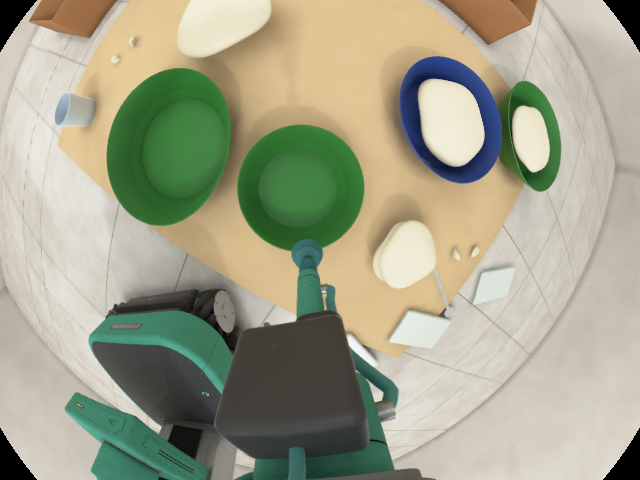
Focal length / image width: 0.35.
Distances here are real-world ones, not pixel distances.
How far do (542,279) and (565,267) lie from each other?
0.320m

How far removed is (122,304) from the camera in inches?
19.72

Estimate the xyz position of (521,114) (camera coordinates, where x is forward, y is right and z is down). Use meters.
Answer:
(0.390, 0.593, -0.370)

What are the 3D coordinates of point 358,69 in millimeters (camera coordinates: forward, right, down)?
(438, 96, -424)

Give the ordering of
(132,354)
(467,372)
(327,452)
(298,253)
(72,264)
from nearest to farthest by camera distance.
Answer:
(327,452) → (298,253) → (132,354) → (72,264) → (467,372)

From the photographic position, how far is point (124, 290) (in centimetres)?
58.5

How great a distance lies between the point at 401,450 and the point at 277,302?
188.6 cm

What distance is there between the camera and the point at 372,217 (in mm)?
558

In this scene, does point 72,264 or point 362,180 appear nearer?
point 362,180

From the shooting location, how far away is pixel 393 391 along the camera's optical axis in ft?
0.223

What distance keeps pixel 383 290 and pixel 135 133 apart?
2.731 ft

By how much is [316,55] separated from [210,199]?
453mm

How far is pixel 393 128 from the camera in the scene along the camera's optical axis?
1.611 feet

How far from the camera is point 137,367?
1.230 ft

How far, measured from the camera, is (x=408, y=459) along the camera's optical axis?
119.3 cm

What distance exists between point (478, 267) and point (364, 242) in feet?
1.515

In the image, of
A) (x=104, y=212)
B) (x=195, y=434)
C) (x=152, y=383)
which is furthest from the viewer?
(x=104, y=212)

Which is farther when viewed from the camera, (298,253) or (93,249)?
(93,249)

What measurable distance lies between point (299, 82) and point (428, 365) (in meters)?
1.117

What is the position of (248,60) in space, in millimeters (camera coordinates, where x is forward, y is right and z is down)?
(410, -178, -446)

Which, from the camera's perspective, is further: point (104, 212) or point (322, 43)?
point (104, 212)

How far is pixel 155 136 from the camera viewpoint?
17.25 inches

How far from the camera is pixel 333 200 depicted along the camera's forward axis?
525mm
